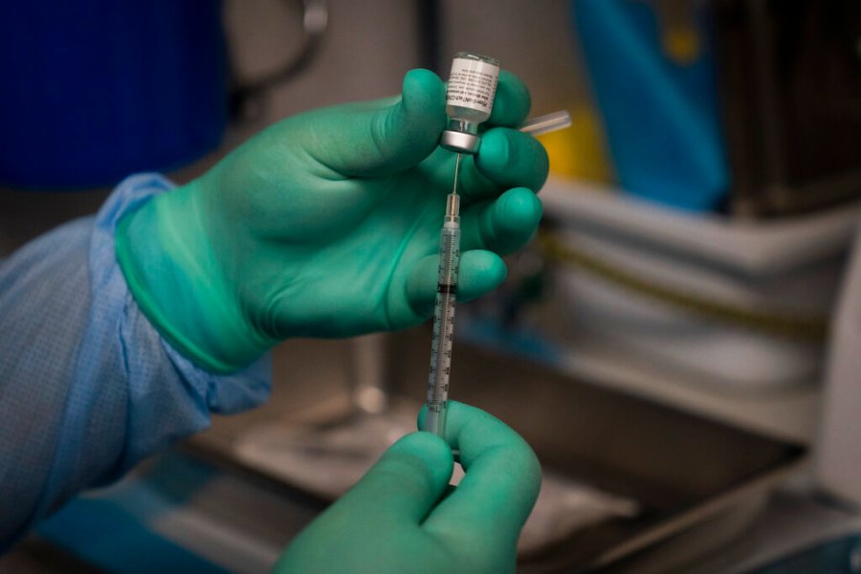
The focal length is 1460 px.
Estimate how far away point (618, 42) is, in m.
0.865
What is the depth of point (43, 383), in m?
0.592
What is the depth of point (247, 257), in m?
0.591
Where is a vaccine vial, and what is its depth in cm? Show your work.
Location: (469, 99)
Edge pixels: (458, 152), (478, 55)
Apparent span = sqrt((478 - 458)^2 + (152 - 55)^2) = 99 px
Real span: about 3.5 cm
Depth = focal length * real span / apparent span = 1460 * 3.5 / 99 = 51.6 cm
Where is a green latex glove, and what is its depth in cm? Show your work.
Location: (331, 227)
Edge pixels: (132, 292), (541, 150)
Apparent span = sqrt((541 - 132)^2 + (292 - 150)^2) = 433 px
Real span: about 17.4 cm
Depth = focal length * real span / apparent span = 1460 * 17.4 / 433 = 58.7 cm
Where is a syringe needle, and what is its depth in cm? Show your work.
Location: (455, 186)
Edge pixels: (452, 215), (458, 153)
Apparent span = sqrt((458 - 452)^2 + (215 - 153)^2) = 62 px
Real span: about 2.3 cm
Depth = focal length * real span / apparent span = 1460 * 2.3 / 62 = 54.2 cm
